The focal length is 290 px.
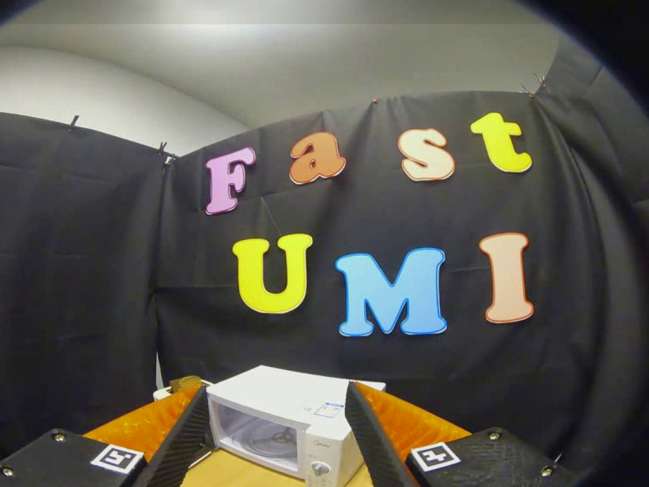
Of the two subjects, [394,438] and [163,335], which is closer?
[394,438]

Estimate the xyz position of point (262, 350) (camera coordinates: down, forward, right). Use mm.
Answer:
(447, 925, -221)

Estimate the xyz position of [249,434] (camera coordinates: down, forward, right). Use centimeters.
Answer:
(58.8, 55.9, -18.2)

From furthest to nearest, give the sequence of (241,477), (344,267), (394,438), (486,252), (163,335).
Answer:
1. (163,335)
2. (344,267)
3. (486,252)
4. (241,477)
5. (394,438)

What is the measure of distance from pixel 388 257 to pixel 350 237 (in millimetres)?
149

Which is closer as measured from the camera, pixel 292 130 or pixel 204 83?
pixel 292 130

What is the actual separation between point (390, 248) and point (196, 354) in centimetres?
94.4

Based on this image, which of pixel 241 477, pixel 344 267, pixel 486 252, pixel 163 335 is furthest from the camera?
pixel 163 335

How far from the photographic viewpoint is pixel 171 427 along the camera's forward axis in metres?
0.076

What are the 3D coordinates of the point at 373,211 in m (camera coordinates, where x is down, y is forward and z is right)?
(-0.118, 0.890, 0.163)

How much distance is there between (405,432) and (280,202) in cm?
99.9

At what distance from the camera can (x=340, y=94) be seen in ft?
8.105

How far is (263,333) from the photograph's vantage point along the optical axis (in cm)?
94.4

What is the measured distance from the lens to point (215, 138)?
2.551 meters

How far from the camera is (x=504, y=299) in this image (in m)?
0.670

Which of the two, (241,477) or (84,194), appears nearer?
(241,477)

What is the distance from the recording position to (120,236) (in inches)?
41.89

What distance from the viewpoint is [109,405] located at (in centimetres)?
81.2

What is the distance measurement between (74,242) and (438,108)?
1.653m

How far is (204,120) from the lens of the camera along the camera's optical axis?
2.433 metres

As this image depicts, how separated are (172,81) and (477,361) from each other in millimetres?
3168

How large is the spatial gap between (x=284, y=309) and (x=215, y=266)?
39.3 centimetres

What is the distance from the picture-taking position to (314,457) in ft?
1.198
